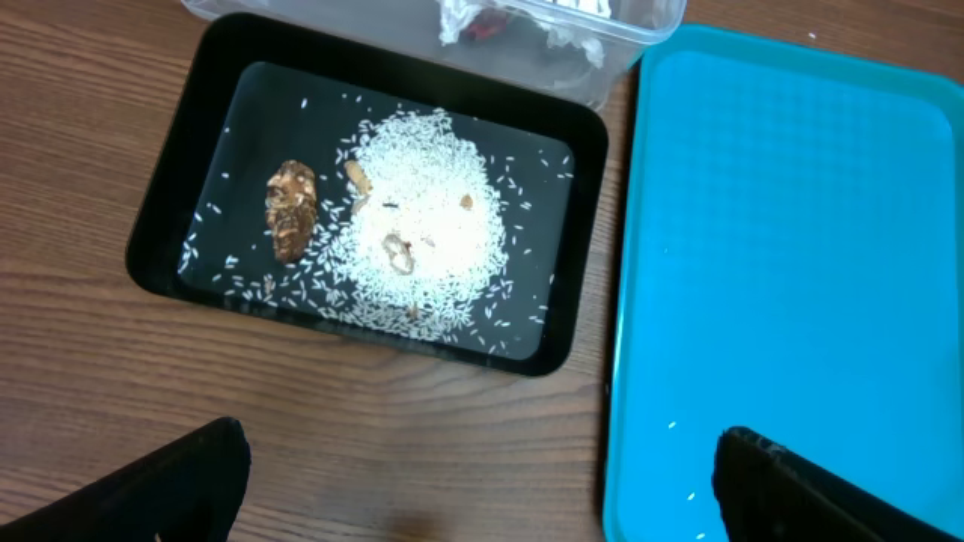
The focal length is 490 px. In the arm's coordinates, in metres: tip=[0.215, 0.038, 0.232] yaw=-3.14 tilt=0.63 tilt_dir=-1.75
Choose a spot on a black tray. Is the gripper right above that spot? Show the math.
Black tray: pixel (273, 66)
Spot straight below the gripper: (433, 380)
Error right in the picture: about -0.120 m
Error up in the picture: about 0.215 m
Picture right, in the arm's axes = (cos(yaw), sin(yaw)) = (cos(-3.14), sin(-3.14)) = (-1.000, -0.002)
Picture up, in the arm's axes = (-sin(yaw), cos(yaw)) = (0.002, -1.000)
Move = error right * picture right + error up * picture up = -0.120 * (-1.000, -0.002) + 0.215 * (0.002, -1.000) = (0.120, -0.215) m
Target = tip + move = (0.215, 0.038) + (0.120, -0.215) = (0.335, -0.177) m
Distance to move = sqrt(0.120^2 + (-0.215)^2) = 0.246 m
Lined up (within 0.02 m)? 0.246 >= 0.02, so no
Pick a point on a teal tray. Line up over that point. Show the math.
Teal tray: pixel (788, 325)
Spot straight below the gripper: (433, 380)
Error right in the picture: about 0.267 m
Error up in the picture: about 0.042 m
Picture right, in the arm's axes = (cos(yaw), sin(yaw)) = (cos(-3.14), sin(-3.14)) = (-1.000, -0.002)
Picture up, in the arm's axes = (-sin(yaw), cos(yaw)) = (0.002, -1.000)
Move = error right * picture right + error up * picture up = 0.267 * (-1.000, -0.002) + 0.042 * (0.002, -1.000) = (-0.267, -0.043) m
Target = tip + move = (0.215, 0.038) + (-0.267, -0.043) = (-0.052, -0.005) m
Distance to move = sqrt((-0.267)^2 + (-0.043)^2) = 0.270 m
Lined up to begin with (within 0.02 m)? 0.270 >= 0.02, so no
